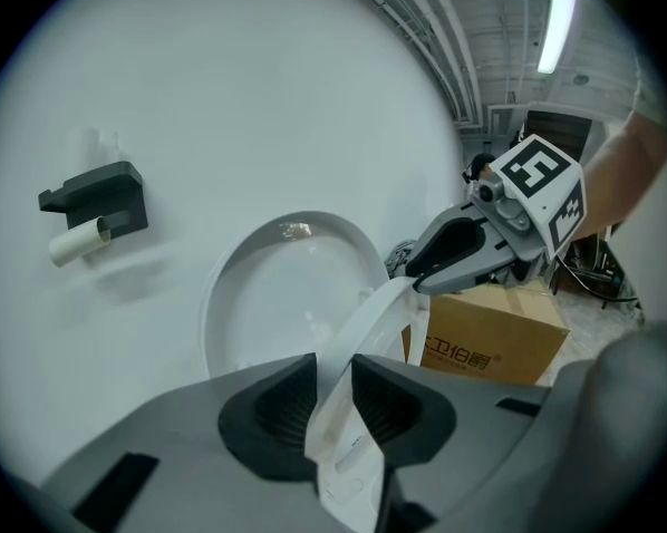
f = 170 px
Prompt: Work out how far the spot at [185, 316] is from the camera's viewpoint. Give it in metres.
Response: 0.294

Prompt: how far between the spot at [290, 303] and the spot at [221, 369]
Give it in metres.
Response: 0.126

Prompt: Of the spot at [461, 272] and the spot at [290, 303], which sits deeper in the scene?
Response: spot at [290, 303]

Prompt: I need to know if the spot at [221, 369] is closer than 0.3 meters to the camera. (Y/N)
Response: Y

